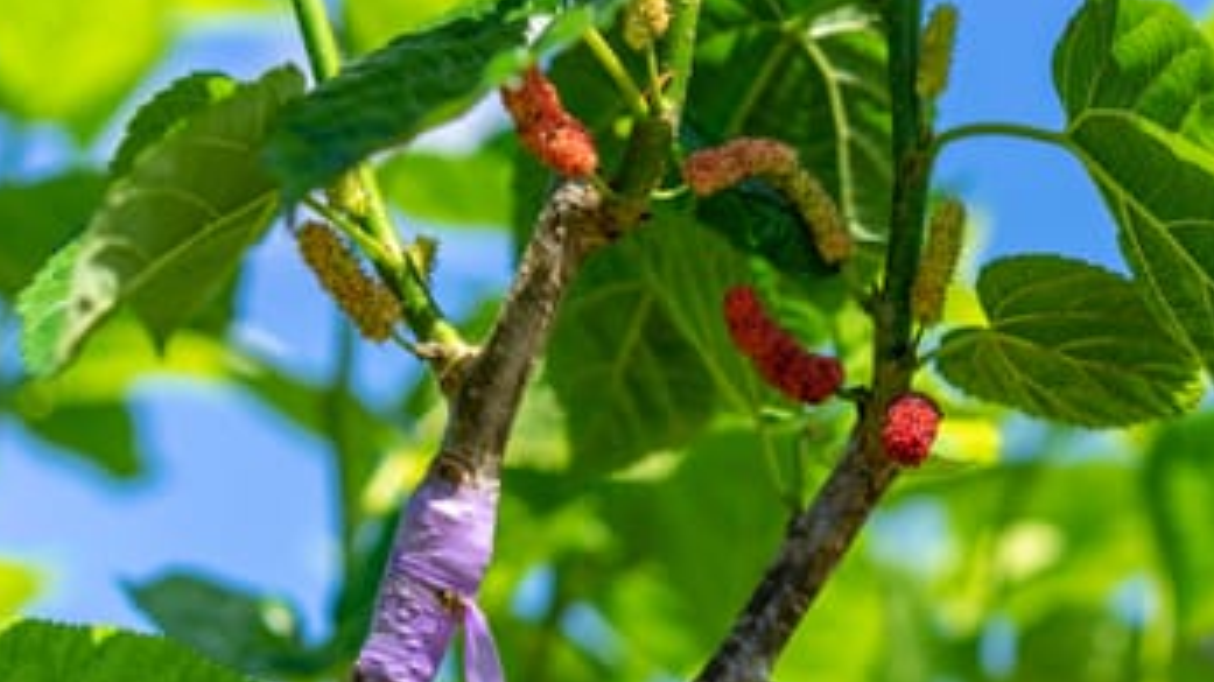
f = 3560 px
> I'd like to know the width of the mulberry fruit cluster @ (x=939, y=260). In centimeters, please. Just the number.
0.7
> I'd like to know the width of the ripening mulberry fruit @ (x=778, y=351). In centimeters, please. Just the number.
1.0
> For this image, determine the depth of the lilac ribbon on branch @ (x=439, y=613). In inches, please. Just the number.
27.5
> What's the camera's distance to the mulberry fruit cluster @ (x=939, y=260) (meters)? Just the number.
0.732
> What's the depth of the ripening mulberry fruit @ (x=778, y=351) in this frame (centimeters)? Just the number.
74.8
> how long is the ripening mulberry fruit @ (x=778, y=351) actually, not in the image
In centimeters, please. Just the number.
3.0
